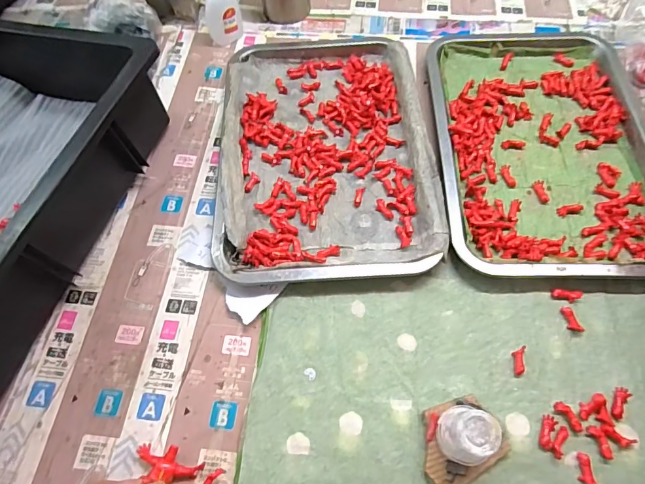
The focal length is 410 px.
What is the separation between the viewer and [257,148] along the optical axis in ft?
1.453

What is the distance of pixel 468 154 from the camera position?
42.1 centimetres

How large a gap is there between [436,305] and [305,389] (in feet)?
0.438

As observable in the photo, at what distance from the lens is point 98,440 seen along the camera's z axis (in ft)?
1.052

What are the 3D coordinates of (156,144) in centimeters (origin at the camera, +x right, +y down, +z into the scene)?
(-18.5, -10.8, 45.4)

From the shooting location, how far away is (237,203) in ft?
1.308

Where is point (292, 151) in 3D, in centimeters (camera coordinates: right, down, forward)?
(-3.2, -9.7, 43.6)

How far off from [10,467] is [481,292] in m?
0.404

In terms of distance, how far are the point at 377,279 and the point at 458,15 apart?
39.1cm

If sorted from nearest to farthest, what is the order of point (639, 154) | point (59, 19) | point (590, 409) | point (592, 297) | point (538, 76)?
point (590, 409) → point (592, 297) → point (639, 154) → point (538, 76) → point (59, 19)

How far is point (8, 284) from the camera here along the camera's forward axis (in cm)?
30.0

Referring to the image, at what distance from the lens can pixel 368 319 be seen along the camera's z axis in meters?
0.352

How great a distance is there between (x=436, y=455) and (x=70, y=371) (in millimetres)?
304

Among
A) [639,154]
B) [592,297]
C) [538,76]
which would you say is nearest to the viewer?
[592,297]

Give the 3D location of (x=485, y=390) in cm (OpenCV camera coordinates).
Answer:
(12.8, 11.7, 32.3)

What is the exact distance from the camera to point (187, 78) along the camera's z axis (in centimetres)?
50.2

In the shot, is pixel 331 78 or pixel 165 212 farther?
pixel 331 78

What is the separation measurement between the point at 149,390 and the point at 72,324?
10.0 cm

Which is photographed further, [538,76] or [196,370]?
[538,76]

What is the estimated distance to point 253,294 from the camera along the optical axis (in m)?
0.368

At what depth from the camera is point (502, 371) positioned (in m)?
0.329

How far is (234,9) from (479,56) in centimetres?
30.2

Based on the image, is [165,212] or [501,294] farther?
[165,212]
